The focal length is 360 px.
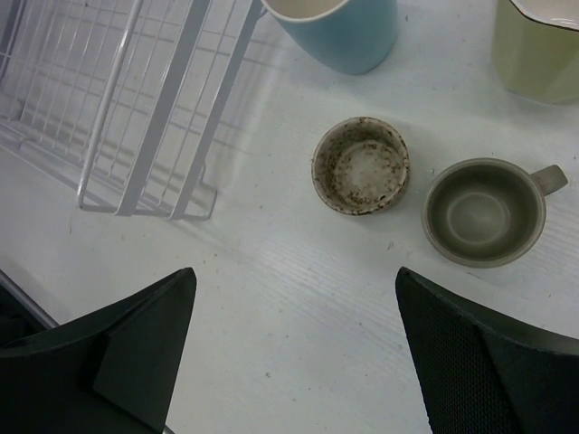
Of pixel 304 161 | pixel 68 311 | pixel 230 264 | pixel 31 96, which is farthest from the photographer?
pixel 31 96

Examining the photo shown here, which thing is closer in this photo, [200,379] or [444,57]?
[444,57]

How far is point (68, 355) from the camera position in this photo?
0.066 metres

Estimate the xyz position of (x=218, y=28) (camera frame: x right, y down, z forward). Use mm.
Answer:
(-82, -205, 372)

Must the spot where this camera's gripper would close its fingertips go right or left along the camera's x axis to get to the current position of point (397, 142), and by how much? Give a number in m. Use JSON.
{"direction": "right", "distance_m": 0.071}

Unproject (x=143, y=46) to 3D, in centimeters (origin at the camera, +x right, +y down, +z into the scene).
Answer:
(-18.2, -20.9, 41.9)

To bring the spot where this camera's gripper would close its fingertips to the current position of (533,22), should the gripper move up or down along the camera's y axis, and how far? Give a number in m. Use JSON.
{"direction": "up", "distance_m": 0.105}

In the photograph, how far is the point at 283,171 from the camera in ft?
1.075

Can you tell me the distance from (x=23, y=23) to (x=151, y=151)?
1.549ft

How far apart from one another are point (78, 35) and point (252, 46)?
11.37 inches

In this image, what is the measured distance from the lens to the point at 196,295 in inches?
14.19

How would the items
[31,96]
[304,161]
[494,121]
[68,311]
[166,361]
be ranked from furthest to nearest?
[31,96], [68,311], [304,161], [494,121], [166,361]

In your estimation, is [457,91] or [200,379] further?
[200,379]

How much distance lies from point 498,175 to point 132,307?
21.5 cm

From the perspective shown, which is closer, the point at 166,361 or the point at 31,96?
the point at 166,361

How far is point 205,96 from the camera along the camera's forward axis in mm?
374

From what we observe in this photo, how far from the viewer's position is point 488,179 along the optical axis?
230 millimetres

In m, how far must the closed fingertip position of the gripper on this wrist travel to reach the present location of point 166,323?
0.055

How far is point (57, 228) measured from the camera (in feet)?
1.527

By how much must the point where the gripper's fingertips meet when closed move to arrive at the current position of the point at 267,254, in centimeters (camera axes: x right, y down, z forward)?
(-2.6, 1.2, 18.0)

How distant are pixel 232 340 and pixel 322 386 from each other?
0.316 feet

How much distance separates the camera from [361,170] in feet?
0.949

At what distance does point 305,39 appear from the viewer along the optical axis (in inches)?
9.29

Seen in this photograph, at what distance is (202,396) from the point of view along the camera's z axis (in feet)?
1.145

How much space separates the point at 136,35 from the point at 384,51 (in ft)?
1.034

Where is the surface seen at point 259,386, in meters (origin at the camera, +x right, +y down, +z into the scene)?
(-0.034, 0.150, 0.323)

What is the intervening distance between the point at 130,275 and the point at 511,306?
1.222 feet
